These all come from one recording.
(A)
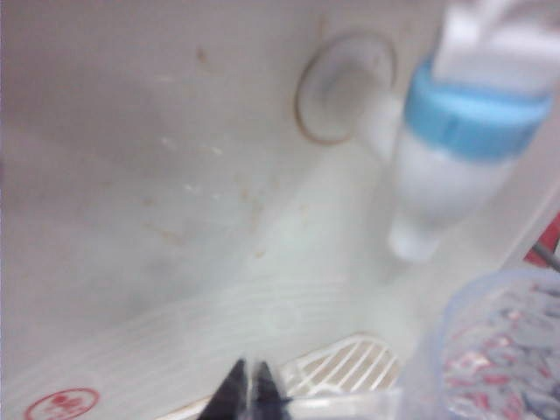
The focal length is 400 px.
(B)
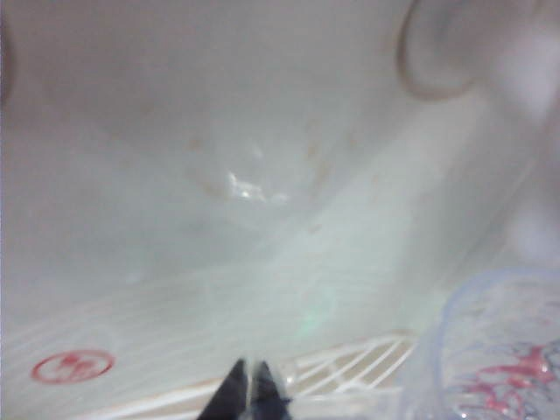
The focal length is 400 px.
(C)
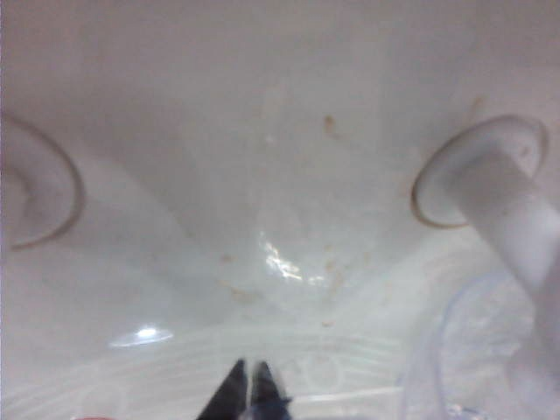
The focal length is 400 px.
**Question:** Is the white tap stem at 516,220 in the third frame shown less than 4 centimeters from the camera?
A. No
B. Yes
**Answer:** A. No

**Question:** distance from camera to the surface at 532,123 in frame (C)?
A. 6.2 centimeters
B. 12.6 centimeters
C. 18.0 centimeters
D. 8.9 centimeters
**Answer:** D. 8.9 centimeters

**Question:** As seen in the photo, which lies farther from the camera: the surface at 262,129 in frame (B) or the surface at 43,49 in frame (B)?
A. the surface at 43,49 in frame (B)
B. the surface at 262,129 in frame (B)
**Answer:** B. the surface at 262,129 in frame (B)

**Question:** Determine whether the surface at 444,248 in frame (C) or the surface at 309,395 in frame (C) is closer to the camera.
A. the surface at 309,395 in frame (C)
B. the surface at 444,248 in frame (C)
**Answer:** B. the surface at 444,248 in frame (C)

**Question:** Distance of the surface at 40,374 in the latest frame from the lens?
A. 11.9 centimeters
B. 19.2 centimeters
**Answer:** A. 11.9 centimeters

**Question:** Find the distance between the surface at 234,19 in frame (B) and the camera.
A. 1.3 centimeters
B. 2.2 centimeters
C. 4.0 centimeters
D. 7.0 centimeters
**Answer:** D. 7.0 centimeters

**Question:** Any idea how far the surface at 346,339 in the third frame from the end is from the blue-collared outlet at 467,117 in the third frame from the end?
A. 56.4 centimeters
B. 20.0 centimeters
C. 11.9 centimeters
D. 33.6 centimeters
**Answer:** B. 20.0 centimeters

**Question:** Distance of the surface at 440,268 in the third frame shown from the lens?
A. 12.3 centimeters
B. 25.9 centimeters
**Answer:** A. 12.3 centimeters

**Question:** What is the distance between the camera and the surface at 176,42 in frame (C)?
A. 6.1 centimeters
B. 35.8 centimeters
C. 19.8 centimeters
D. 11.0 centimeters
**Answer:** A. 6.1 centimeters

